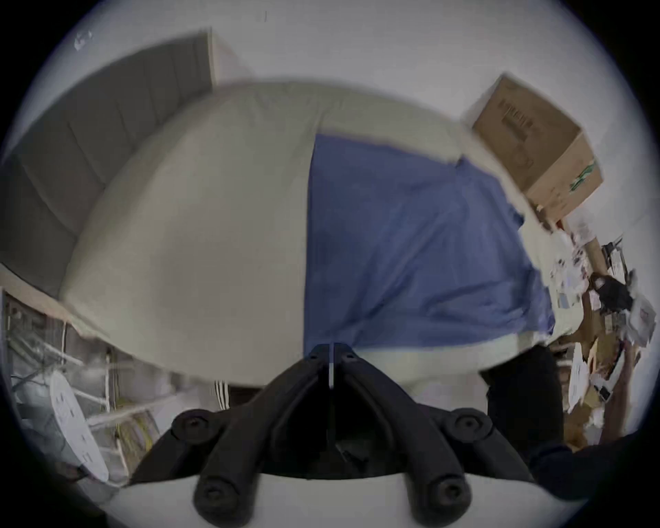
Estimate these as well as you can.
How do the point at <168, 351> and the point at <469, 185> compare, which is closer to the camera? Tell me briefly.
The point at <168, 351>, by the look of it.
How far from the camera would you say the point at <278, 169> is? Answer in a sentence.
The point at <278, 169> sits about 34 cm away.
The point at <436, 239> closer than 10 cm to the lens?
no
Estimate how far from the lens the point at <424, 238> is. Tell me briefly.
Roughly 31 cm.
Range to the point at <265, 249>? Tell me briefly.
About 27 cm from the camera.
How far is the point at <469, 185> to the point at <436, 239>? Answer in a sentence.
That's roughly 29 cm.
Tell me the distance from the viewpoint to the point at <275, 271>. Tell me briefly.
Roughly 26 cm.
